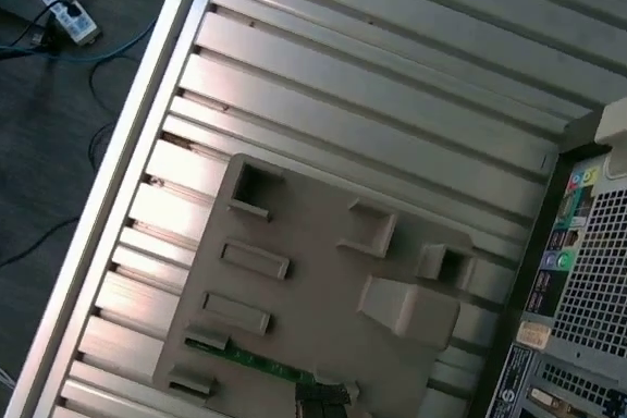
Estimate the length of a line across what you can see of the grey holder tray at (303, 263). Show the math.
True span ≈ 21.6 cm
Edges: (192, 268), (436, 355)
Span in pixels = √((436 - 192)² + (355 - 268)²) = 259 px
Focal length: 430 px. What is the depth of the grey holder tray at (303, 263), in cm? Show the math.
Distance from the camera = focal length · true span / span in pixels = 430 · 21.6 / 259 = 35.9 cm
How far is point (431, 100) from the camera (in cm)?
37.2
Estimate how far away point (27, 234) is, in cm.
116.9
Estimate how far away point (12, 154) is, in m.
1.176
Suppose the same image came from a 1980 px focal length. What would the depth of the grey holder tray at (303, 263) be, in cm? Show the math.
Distance from the camera = focal length · true span / span in pixels = 1980 · 21.6 / 259 = 165.1 cm
